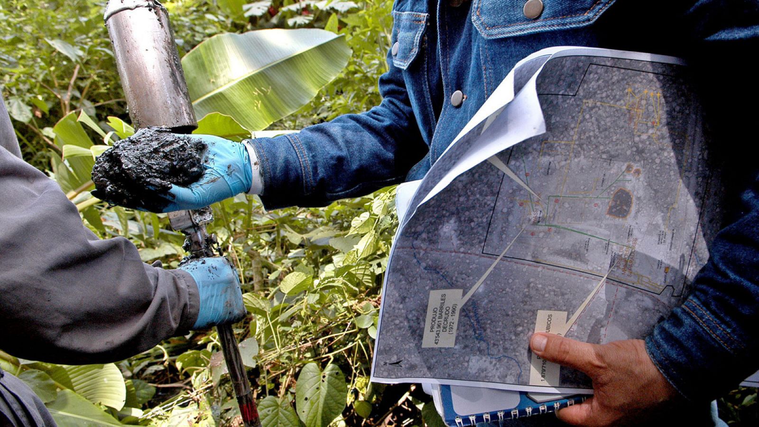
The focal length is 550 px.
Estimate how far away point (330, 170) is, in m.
0.703
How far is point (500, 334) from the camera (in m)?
0.534
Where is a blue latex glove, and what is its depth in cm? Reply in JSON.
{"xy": [215, 176], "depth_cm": 65.1}
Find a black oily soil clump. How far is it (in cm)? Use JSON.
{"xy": [146, 169], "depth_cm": 59.6}
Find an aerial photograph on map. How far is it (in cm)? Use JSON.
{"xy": [555, 232], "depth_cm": 51.8}
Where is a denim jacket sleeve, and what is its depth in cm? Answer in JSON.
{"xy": [343, 151], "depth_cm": 70.6}
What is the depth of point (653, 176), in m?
0.510
